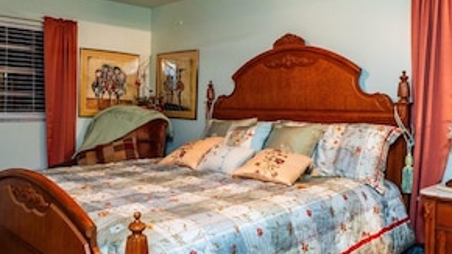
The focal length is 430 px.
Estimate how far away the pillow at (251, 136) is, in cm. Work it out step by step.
Endpoints: (224, 136), (268, 136)
Actual size ≈ 35.5 cm
Size in the image = 268 − 224 = 44 px
Depth = focal length × actual size / size in the image = 430 × 35.5 / 44 = 346.9 cm
